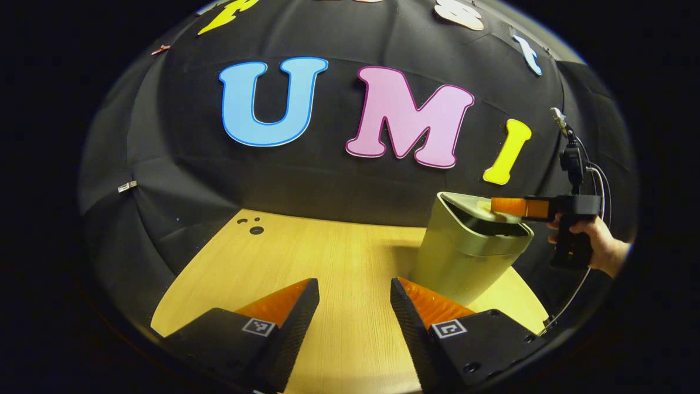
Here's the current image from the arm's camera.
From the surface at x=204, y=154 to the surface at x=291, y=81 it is 39.4 centimetres.
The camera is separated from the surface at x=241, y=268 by 42.3 centimetres.
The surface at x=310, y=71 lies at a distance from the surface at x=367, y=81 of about 15.7 centimetres.
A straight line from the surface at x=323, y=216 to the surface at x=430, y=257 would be 42.0 centimetres long.
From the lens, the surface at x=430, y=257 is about 38.0 centimetres away.
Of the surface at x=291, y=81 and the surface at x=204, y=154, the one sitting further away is the surface at x=204, y=154.
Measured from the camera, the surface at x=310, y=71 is 38.3 centimetres away.
